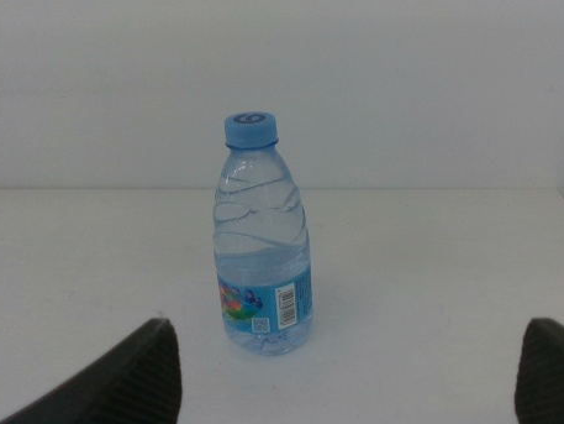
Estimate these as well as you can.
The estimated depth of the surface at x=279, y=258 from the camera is 14.3 inches.
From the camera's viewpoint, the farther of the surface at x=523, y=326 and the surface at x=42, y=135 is the surface at x=42, y=135.
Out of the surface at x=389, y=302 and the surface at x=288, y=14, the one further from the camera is the surface at x=288, y=14.
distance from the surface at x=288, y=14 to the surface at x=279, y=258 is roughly 12.0 inches
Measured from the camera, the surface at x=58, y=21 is 23.5 inches away.
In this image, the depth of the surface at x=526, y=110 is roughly 22.7 inches.
